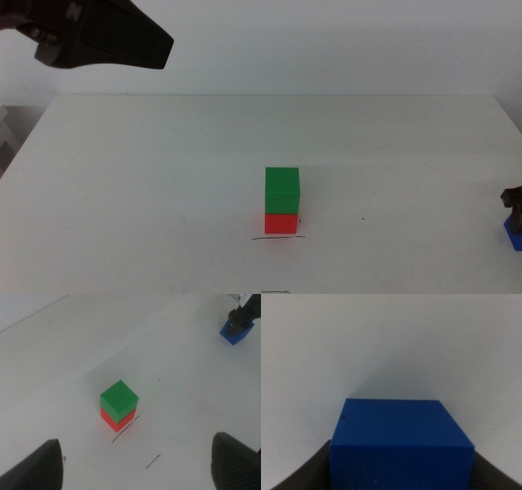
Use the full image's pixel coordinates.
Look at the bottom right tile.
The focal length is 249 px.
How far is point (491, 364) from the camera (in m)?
0.138
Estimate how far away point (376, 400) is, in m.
0.144
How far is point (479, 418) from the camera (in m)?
0.148
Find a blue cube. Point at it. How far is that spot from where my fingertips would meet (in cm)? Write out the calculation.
Where the fingertips would meet: pixel (395, 459), depth ≈ 11.9 cm
Blue cube: pixel (401, 440), depth ≈ 9.5 cm
Ahead = object depth - fingertip depth = 9.5 - 11.9 = -2.4 cm
Right of the fingertips ≈ 0.1 cm
Down from the fingertips ≈ -1.3 cm
Total distance = √(ahead² + right² + down²) = √((-2.4)² + 0.1² + (-1.3)²) = 2.7 cm
